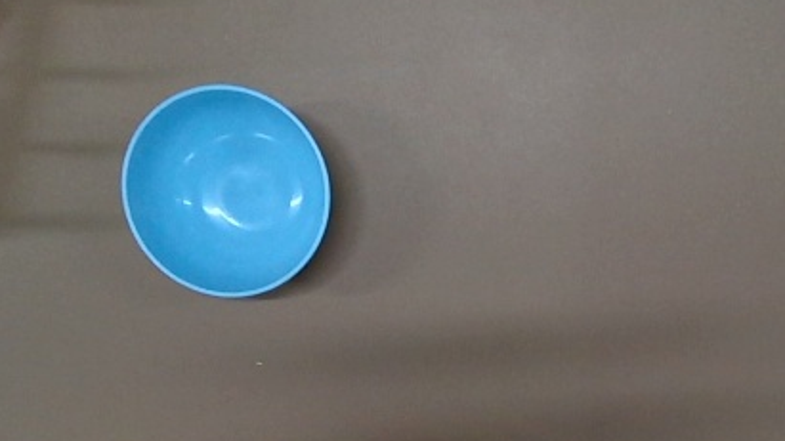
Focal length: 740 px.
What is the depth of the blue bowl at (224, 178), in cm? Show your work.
True span: about 13.7 cm
Opposite edges: (226, 84), (226, 296)
Span in the image = 296 - 84 = 212 px
Distance = focal length * true span / span in the image = 740 * 13.7 / 212 = 47.8 cm
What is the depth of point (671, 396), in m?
0.55
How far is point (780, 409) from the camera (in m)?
0.55
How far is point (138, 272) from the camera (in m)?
0.54
